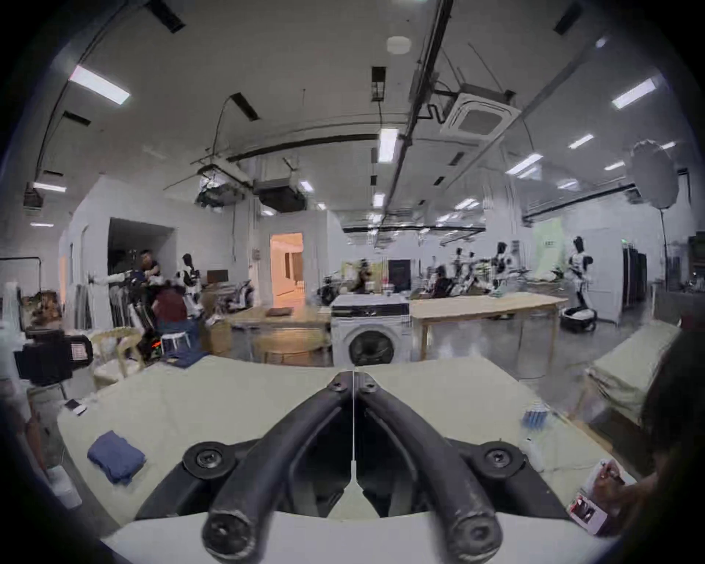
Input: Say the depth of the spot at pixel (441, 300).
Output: 2.1m
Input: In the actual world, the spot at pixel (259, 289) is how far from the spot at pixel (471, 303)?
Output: 6.2m
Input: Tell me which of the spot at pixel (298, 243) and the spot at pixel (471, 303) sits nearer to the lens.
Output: the spot at pixel (471, 303)
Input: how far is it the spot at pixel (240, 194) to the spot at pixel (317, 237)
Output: 2.8m
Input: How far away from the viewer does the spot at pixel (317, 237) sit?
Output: 6.5m
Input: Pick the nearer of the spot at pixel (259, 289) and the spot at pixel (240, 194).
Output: the spot at pixel (240, 194)
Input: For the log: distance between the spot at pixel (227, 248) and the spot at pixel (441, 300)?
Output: 6.2m
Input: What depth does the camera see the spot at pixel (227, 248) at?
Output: 5.7m
